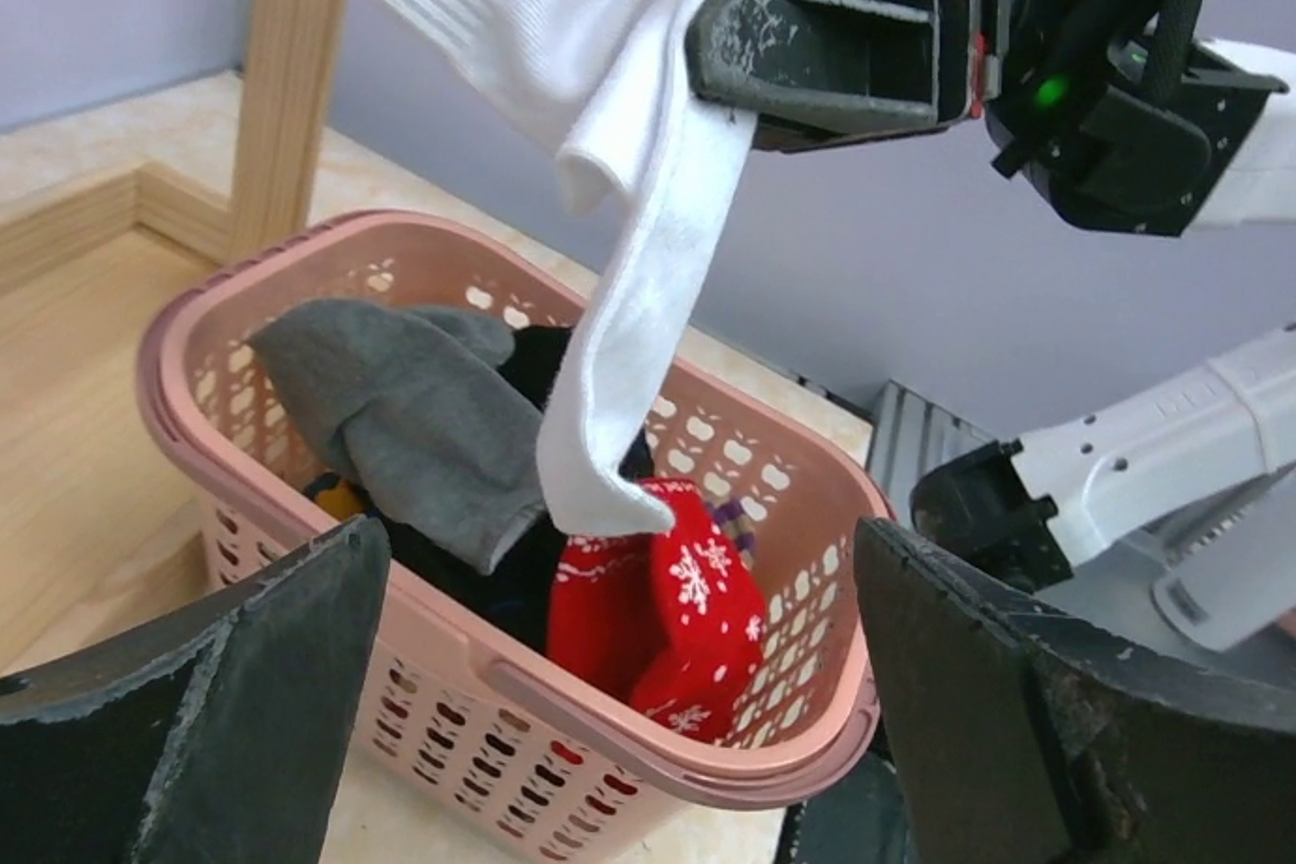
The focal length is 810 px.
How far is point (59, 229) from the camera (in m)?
0.507
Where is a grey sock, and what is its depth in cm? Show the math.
Location: (407, 415)
Edges: (301, 305), (524, 533)
Size in the image = √((524 - 301)² + (533 - 305)²) = 319 px
True size ≈ 12.4 cm
Distance = focal length × true size / size in the image = 810 × 12.4 / 319 = 31.5 cm
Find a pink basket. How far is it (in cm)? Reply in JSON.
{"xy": [546, 761], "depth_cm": 29.8}
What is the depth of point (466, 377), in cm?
32.0
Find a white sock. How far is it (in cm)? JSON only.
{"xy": [567, 49], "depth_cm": 16.1}
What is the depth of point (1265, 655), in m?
0.674
